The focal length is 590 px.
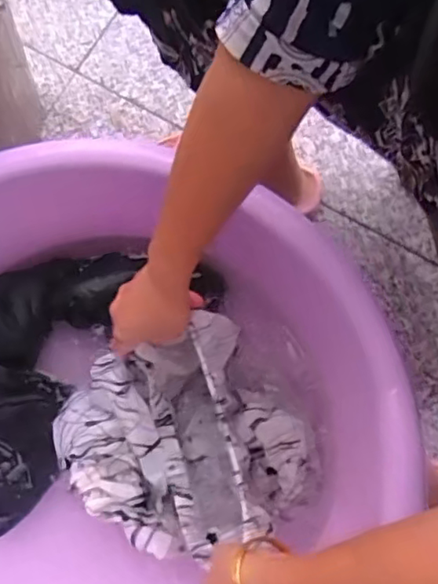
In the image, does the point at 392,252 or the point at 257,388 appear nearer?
the point at 257,388

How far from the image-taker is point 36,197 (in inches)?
23.10

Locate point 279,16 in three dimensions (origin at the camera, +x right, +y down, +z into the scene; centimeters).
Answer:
(3.2, -15.0, 31.8)

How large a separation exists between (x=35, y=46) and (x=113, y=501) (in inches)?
23.70

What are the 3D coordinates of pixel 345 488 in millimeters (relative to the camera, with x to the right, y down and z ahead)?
(117, 182, 554)

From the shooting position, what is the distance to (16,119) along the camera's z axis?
0.763 metres

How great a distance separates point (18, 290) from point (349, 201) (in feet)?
1.352

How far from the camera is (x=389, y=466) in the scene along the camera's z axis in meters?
0.494

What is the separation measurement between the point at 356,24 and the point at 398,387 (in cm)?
29.4

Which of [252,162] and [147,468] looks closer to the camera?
[252,162]

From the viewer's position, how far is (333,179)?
0.748 meters

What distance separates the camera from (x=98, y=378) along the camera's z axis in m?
0.622

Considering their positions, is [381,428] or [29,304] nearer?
[381,428]

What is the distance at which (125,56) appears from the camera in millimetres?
797

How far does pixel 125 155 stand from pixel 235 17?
9.66 inches

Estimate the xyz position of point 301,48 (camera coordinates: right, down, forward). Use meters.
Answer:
(0.047, -0.139, 0.335)

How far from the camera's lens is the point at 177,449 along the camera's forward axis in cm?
61.7

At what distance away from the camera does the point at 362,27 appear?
32.1cm

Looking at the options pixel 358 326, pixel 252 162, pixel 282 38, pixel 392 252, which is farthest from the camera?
pixel 392 252

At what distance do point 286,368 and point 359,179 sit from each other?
277 millimetres

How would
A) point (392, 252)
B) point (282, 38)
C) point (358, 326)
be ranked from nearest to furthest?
point (282, 38)
point (358, 326)
point (392, 252)

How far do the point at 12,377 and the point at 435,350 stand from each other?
48.3 cm

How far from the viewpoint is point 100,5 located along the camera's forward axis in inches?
31.80
